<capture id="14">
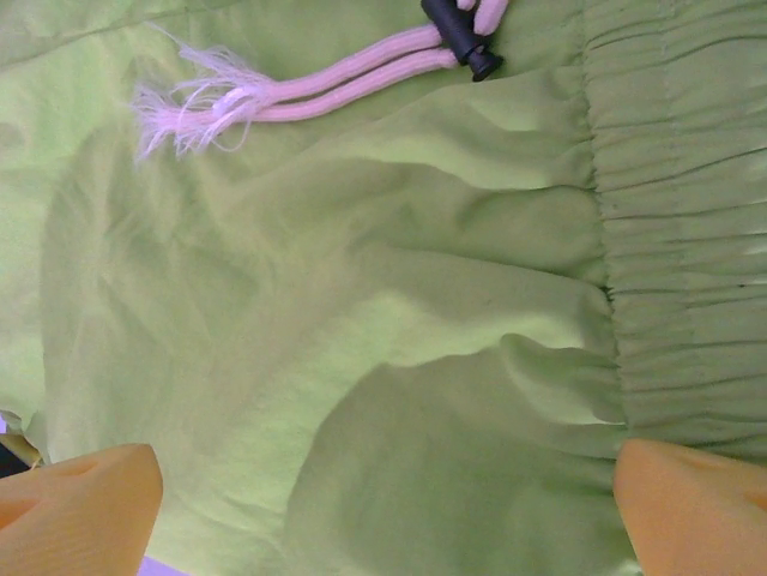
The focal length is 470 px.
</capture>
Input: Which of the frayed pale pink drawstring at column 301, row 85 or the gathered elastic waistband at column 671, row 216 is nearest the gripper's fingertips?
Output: gathered elastic waistband
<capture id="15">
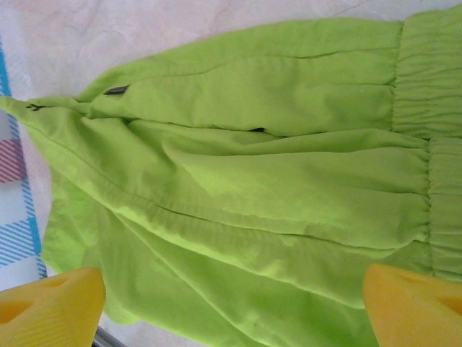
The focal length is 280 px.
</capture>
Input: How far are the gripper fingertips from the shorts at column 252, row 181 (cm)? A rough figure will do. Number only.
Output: 9
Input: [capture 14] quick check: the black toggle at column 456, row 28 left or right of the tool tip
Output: right
